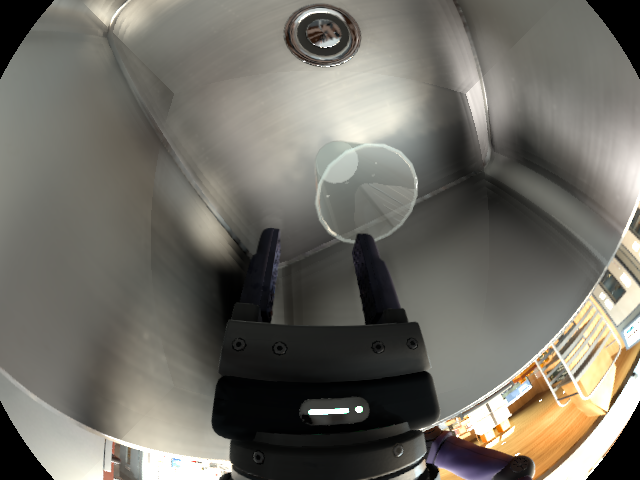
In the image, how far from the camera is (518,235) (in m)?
0.198

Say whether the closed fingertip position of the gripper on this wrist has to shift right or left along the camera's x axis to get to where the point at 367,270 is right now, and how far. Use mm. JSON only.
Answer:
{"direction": "right", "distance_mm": 25}

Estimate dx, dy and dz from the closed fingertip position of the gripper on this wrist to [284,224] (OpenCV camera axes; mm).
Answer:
(-50, -23, 176)

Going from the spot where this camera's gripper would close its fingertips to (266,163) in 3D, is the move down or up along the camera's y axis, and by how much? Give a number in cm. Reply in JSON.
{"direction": "up", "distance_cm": 9.6}

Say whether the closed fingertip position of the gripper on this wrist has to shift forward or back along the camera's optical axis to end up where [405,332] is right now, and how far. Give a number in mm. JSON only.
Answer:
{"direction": "back", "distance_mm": 63}

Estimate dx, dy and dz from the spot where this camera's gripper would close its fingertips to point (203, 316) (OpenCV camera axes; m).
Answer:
(-0.112, 0.074, 0.050)

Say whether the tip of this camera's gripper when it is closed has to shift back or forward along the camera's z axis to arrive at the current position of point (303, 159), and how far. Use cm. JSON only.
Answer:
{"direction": "forward", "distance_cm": 12.8}

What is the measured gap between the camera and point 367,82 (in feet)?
0.691

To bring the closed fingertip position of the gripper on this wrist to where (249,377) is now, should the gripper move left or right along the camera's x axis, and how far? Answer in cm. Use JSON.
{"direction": "left", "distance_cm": 1.9}

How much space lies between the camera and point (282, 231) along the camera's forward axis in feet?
1.027

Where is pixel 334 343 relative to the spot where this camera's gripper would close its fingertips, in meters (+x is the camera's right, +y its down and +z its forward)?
(0.006, 0.032, -0.067)

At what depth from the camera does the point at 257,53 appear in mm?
171

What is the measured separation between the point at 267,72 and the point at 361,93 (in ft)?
0.376

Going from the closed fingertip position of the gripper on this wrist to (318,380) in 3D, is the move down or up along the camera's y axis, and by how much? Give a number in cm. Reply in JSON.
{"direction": "down", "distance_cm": 4.0}

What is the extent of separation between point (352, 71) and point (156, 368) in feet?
1.136

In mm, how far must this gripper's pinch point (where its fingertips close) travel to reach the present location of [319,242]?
206

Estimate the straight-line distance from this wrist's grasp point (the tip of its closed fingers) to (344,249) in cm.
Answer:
19.4

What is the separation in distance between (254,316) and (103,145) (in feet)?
0.687

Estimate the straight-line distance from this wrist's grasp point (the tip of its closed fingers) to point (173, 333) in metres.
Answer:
0.141

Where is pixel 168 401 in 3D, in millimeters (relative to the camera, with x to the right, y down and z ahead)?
(-109, 116, 96)
